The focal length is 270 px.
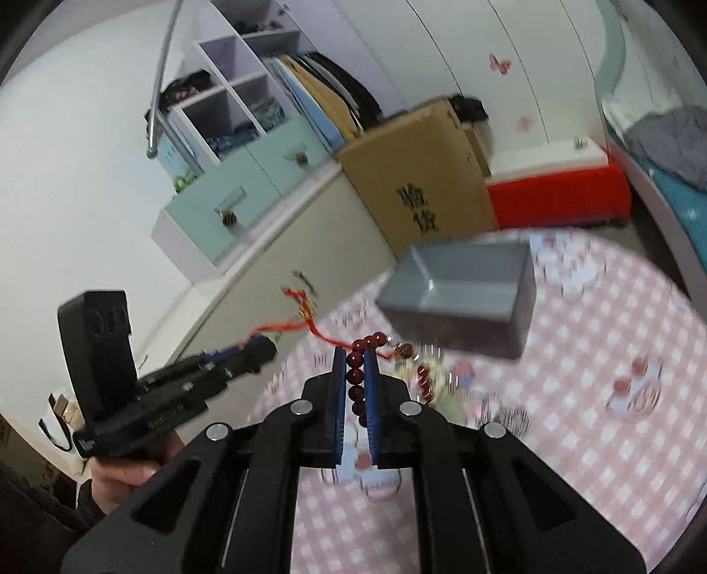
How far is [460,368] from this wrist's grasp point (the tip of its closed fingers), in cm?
16.1

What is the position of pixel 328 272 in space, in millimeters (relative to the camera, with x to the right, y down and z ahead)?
(-84, -55, 974)

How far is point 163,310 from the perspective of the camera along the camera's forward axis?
37.62 inches

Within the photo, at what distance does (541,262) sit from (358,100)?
1.32 m

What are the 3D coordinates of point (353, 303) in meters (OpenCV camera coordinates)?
(0.001, 0.024, 0.421)

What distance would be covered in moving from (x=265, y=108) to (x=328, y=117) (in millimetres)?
281

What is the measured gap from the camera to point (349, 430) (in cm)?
25.9

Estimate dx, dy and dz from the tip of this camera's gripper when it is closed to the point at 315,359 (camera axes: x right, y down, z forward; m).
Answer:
(-0.053, 0.064, 0.244)

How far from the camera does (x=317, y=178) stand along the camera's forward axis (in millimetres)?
1088

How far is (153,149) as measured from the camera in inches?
24.14

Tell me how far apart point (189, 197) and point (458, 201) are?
91.3 centimetres

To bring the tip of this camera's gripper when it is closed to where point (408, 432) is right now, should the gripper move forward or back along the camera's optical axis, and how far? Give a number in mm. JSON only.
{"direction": "back", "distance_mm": 62}

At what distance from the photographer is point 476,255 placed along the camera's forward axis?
0.27 m

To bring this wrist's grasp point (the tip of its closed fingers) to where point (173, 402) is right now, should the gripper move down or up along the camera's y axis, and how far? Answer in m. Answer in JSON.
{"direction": "down", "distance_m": 0.027}

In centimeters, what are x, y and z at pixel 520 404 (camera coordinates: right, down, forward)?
(14.1, 9.7, 18.2)

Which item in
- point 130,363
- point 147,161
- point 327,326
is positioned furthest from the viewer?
point 147,161

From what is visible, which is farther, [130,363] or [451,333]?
[451,333]

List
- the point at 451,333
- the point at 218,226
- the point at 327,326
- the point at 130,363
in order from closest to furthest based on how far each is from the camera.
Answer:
1. the point at 130,363
2. the point at 451,333
3. the point at 327,326
4. the point at 218,226

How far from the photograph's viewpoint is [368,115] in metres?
1.22

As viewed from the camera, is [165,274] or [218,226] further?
[165,274]

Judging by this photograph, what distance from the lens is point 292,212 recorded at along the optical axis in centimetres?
87.8

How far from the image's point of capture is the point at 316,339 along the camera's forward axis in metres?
0.41

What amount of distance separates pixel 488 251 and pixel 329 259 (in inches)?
30.05

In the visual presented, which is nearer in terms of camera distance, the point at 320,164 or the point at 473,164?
the point at 473,164

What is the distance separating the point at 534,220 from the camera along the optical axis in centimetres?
111.2

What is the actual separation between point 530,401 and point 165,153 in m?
1.29

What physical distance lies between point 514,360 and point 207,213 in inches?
33.65
